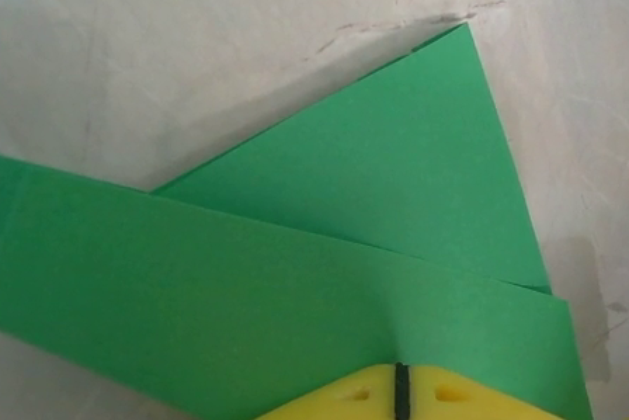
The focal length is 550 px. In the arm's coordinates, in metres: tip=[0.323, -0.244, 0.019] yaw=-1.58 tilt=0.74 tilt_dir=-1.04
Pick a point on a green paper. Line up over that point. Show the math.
Green paper: pixel (308, 271)
Where the gripper would land: (393, 392)
Gap right in the picture ≈ -0.017 m
Gap up in the picture ≈ 0.024 m
Picture right, in the arm's axes = (cos(yaw), sin(yaw)) = (cos(-1.58), sin(-1.58)) = (-0.009, -1.000)
Picture up, in the arm's axes = (-sin(yaw), cos(yaw)) = (1.000, -0.009)
Move = gap right · picture right + gap up · picture up = -0.017 · (-0.009, -1.000) + 0.024 · (1.000, -0.009) = (0.024, 0.017) m
Goal = tip + move = (0.323, -0.244) + (0.024, 0.017) = (0.347, -0.227) m
Length of the move = √(0.024² + 0.017²) = 0.029 m
Lined up before the move (within 0.02 m)? 0.029 ≥ 0.02, so no
